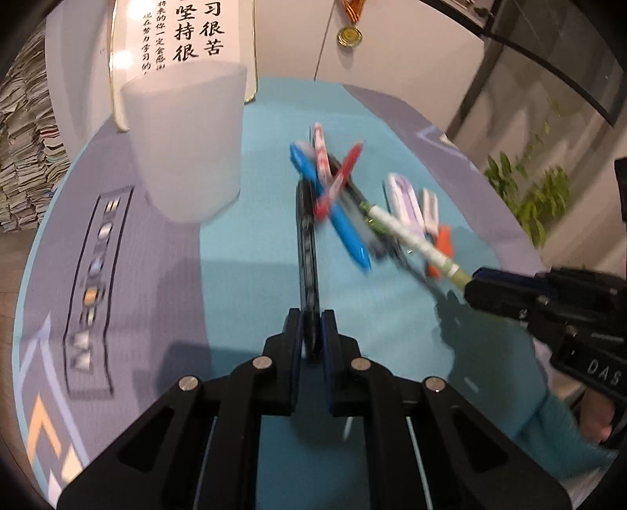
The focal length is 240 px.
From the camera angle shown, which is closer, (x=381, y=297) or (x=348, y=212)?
(x=381, y=297)

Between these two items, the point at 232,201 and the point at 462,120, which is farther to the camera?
the point at 462,120

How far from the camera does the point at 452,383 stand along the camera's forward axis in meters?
0.119

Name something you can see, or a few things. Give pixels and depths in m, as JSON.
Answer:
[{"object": "blue pen", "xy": [333, 208], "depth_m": 0.170}, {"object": "frosted plastic cup", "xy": [184, 137], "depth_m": 0.096}, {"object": "red pen", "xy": [339, 181], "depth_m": 0.181}, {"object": "striped pen", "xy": [320, 153], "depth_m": 0.198}, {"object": "black pen", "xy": [307, 243], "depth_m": 0.148}]

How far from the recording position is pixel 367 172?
0.727 ft

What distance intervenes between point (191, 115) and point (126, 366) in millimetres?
130

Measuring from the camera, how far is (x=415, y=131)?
0.328 meters

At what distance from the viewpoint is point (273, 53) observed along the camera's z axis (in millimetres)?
434

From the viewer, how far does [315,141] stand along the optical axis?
21.8cm

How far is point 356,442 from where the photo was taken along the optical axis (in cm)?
9.4

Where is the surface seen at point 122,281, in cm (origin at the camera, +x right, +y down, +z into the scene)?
(-11.8, 1.5, 11.3)

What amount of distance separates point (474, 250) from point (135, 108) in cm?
27.5

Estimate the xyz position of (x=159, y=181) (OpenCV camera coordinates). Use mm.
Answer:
(-90, -43, 113)

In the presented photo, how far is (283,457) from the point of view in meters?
0.084

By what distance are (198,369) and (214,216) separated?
0.102m

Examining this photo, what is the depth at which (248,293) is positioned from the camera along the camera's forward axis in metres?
0.130

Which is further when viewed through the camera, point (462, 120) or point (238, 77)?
point (462, 120)

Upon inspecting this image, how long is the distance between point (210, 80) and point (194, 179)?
5.9 centimetres
